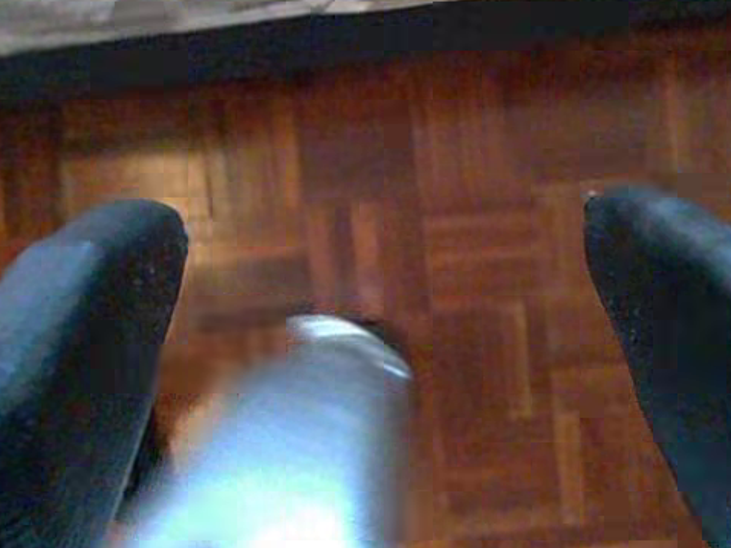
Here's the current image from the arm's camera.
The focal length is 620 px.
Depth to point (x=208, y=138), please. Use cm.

Approx. 68.4 centimetres

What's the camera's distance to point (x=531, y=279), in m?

Approx. 0.699 metres

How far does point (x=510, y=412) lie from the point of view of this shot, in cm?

Approx. 71.3 centimetres

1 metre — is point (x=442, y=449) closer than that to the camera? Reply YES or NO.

YES

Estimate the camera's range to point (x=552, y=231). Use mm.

Approx. 693 millimetres

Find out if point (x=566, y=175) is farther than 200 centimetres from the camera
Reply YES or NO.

NO

